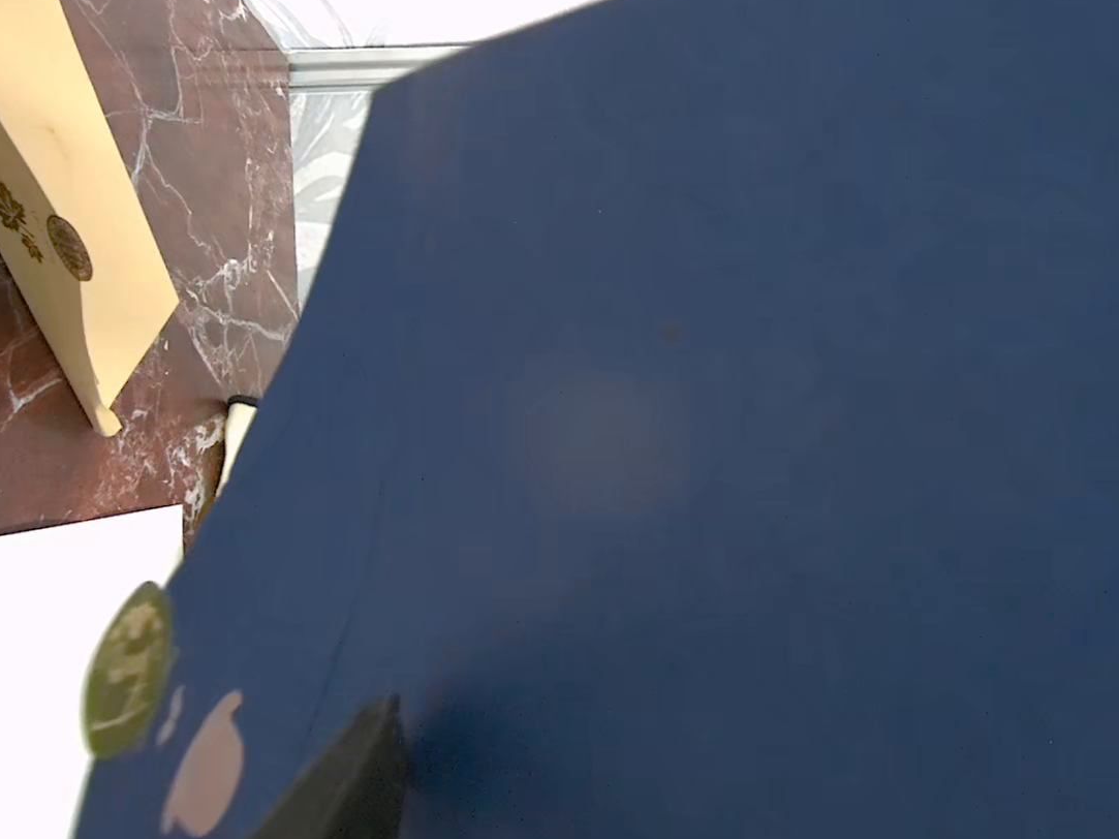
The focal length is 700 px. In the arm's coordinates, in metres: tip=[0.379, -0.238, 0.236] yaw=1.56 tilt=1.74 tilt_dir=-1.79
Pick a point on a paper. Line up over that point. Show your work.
Paper: at (21, 595)
Going straight down, the gripper lands: left of the image
Error right in the image ≈ -0.161 m (as if seen from straight overhead; perspective puts the point's pixel right of the landing spot)
Error up in the image ≈ 0.158 m
Image right, in the arm's axes = (cos(yaw), sin(yaw)) = (cos(1.56), sin(1.56)) = (0.011, 1.000)
Image up, in the arm's axes = (-sin(yaw), cos(yaw)) = (-1.000, 0.011)
Move = error right × image right + error up × image up = -0.161 × (0.011, 1.000) + 0.158 × (-1.000, 0.011) = (-0.160, -0.159) m
Goal = tip + move = (0.379, -0.238) + (-0.160, -0.159) = (0.219, -0.397) m
Length of the move = √((-0.160)² + (-0.159)²) = 0.226 m
Lined up to begin with (within 0.02 m)? 0.226 ≥ 0.02, so no
